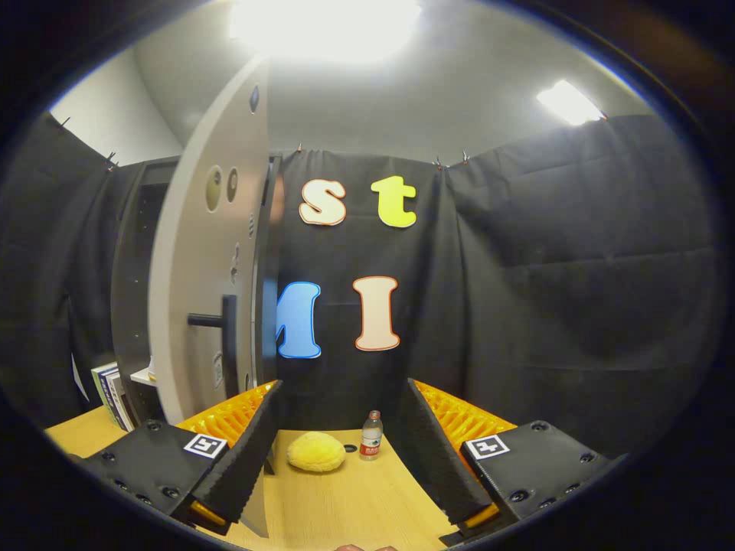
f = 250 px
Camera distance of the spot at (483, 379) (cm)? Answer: about 83.4 cm
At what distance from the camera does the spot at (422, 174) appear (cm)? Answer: about 110.3 cm
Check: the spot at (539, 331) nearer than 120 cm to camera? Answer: yes
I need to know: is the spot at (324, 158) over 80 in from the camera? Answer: no
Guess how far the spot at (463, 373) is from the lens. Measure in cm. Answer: about 90.0 cm
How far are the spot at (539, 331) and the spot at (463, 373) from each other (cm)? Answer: about 36.5 cm
